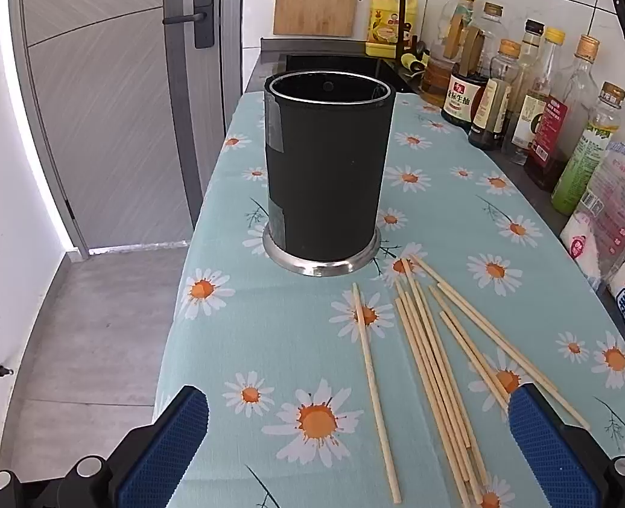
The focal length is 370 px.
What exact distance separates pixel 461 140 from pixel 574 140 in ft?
0.68

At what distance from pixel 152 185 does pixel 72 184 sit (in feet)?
1.33

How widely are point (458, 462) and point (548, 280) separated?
240 mm

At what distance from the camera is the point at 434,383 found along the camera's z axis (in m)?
0.26

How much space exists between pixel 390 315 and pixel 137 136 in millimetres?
1372

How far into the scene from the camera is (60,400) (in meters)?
1.11

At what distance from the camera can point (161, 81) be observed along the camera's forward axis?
118.6 centimetres

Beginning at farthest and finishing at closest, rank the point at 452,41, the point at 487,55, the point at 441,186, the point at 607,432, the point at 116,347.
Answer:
the point at 116,347
the point at 452,41
the point at 487,55
the point at 441,186
the point at 607,432

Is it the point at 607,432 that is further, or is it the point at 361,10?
the point at 361,10

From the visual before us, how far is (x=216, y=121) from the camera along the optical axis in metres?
1.32

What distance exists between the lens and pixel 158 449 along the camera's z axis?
0.07m

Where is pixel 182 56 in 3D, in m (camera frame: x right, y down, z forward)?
(-0.477, -0.698, 1.132)

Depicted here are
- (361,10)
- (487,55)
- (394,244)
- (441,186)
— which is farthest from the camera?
(361,10)

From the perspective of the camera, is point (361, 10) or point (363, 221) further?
point (361, 10)

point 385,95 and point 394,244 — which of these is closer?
point 385,95

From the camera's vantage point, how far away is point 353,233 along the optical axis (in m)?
0.34

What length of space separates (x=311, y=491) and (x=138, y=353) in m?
1.29

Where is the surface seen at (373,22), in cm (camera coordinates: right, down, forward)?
(17.0, -75.7, 103.0)

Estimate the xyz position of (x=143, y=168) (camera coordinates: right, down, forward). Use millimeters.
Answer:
(-709, -362, 1420)

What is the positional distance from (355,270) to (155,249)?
158.3 cm

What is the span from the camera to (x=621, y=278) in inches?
12.10

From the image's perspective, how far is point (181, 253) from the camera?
1.69 metres

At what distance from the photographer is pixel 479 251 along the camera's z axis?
15.06 inches
